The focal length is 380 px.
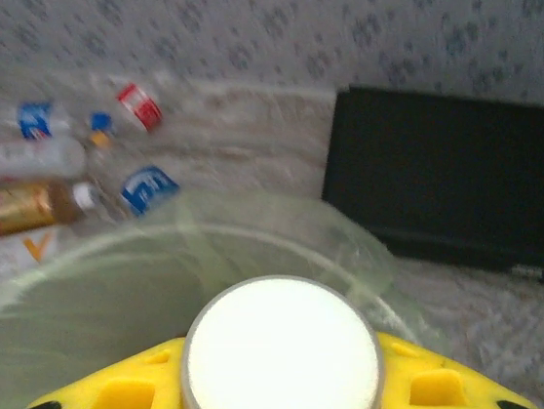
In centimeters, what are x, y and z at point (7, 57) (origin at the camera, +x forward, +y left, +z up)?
(64.8, 45.0, 25.0)

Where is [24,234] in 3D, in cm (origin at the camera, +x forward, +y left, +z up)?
(44.4, 29.2, -3.6)

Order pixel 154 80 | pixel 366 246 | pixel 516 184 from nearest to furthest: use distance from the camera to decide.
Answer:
pixel 366 246
pixel 516 184
pixel 154 80

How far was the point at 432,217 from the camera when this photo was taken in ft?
1.359

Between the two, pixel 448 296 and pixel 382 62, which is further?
pixel 382 62

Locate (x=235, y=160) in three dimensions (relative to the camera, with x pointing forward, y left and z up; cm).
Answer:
(53.4, 5.1, 6.1)

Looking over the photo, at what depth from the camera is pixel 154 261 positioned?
0.200 metres

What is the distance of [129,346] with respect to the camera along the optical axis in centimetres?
27.5

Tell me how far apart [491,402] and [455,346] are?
0.418m

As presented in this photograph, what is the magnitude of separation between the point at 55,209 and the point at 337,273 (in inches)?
16.42

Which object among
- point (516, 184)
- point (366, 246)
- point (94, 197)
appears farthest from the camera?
point (94, 197)

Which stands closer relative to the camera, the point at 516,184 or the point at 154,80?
the point at 516,184

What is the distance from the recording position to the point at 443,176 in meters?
0.432

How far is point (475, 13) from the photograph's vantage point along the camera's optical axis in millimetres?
435

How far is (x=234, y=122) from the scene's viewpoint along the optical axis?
1.837ft

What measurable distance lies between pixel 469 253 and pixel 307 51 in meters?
0.335

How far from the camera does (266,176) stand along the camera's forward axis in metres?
0.521

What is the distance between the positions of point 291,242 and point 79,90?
564 mm

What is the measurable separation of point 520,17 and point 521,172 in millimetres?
174

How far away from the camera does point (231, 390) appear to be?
0.060 metres

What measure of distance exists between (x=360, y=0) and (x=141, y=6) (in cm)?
28.6

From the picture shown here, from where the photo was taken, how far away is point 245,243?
0.188m

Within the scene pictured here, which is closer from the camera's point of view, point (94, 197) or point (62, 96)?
point (94, 197)
